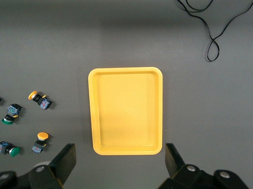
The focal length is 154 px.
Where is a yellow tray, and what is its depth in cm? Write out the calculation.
Location: (126, 110)
Edge pixels: (125, 67), (126, 154)
Apparent size = sqrt((126 - 125)^2 + (154 - 67)^2) = 87 px
True size: about 33.5 cm
Depth = focal length * true size / apparent size = 154 * 33.5 / 87 = 59.3 cm
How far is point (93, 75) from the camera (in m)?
0.547
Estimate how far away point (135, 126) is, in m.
0.601
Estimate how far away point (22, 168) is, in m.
0.654
